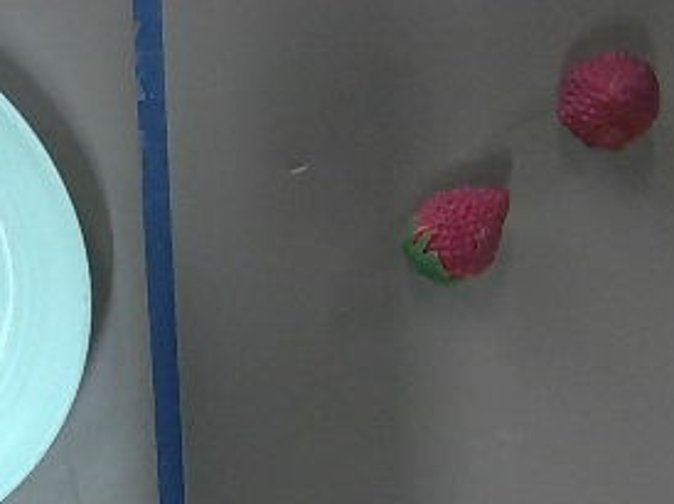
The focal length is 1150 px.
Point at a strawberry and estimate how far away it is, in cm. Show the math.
Location: (456, 242)
Edge pixels: (456, 190), (456, 279)
Size in pixels = 279 − 190 = 89 px
Actual size ≈ 3.1 cm
Distance = focal length × actual size ÷ size in pixels = 1150 × 3.1 ÷ 89 = 40.1 cm
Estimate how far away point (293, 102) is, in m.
0.405
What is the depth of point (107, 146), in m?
0.407
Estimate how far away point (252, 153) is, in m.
0.410
